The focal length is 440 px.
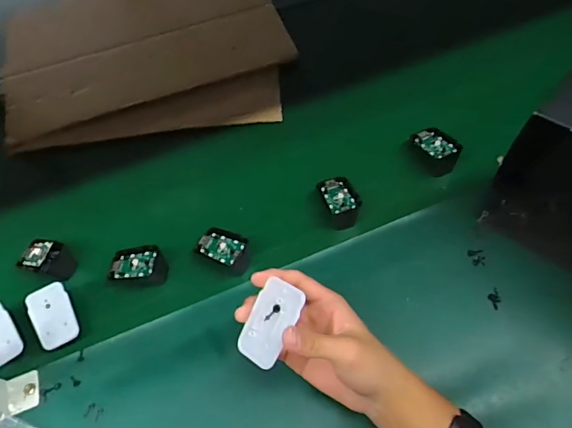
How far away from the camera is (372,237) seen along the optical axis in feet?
1.76

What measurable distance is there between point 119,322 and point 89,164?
27.6 cm

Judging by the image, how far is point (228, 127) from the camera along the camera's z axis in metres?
0.68

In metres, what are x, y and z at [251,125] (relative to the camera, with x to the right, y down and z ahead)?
(-0.053, -0.137, 0.677)

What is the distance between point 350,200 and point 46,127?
491 millimetres

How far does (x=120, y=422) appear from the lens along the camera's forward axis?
0.45m

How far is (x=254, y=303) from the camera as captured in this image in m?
0.38

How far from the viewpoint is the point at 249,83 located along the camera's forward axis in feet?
2.35

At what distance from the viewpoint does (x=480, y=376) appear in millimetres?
448

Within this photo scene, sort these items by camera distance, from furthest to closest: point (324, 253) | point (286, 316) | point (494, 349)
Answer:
point (324, 253)
point (494, 349)
point (286, 316)

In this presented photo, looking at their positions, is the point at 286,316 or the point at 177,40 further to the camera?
the point at 177,40

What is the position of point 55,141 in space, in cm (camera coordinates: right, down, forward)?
(-35.8, -11.3, 68.2)

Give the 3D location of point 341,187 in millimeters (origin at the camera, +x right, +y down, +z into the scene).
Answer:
(72, -35, 571)

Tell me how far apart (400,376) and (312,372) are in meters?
0.08

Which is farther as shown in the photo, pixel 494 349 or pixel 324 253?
pixel 324 253

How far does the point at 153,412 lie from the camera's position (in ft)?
1.47

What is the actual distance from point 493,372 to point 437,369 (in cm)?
5.7

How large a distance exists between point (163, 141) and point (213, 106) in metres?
0.10

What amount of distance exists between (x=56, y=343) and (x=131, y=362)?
93 millimetres

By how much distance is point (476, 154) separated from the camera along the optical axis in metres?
0.59

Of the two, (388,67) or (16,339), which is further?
(388,67)

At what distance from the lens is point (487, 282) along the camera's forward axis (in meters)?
0.50

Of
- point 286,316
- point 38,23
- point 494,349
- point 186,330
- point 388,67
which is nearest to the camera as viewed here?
point 286,316
